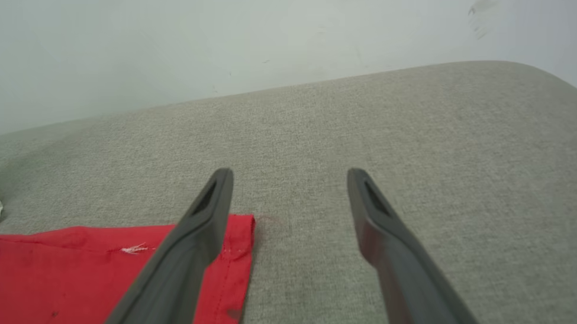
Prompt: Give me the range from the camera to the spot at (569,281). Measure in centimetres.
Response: about 14.6 centimetres

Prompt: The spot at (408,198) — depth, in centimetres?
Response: about 19.7 centimetres

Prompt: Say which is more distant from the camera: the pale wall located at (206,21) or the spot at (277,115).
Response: the pale wall located at (206,21)

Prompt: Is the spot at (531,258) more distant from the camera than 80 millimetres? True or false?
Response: true

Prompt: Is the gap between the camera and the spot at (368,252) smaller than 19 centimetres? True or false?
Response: true

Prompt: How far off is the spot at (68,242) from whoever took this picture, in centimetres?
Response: about 19.7 centimetres

